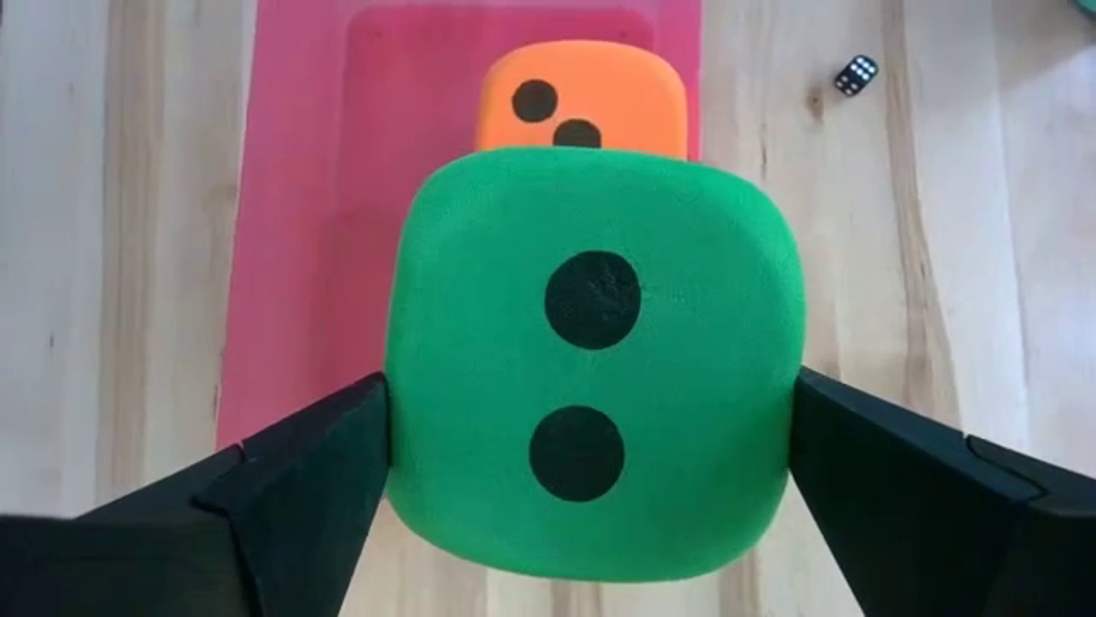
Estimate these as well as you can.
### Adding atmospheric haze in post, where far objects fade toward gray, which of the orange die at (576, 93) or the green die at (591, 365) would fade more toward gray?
the orange die

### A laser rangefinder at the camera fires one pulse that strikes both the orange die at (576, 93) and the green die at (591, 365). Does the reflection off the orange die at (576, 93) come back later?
yes

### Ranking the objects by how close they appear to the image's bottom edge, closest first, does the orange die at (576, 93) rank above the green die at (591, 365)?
no

